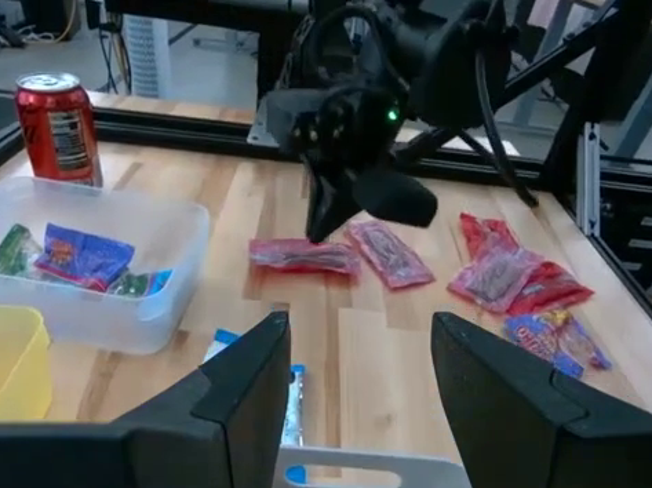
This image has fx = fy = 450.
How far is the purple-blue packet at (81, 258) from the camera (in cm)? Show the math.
True size ≈ 6.8 cm
Edge pixels: (44, 248), (124, 271)
Apparent size = √((124 − 44)² + (271 − 248)²) = 83 px
Distance from the camera = focal length × true size / apparent size = 450 × 6.8 / 83 = 36.9 cm
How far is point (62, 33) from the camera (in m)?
3.783
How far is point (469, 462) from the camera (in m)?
0.086
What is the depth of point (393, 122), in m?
0.346
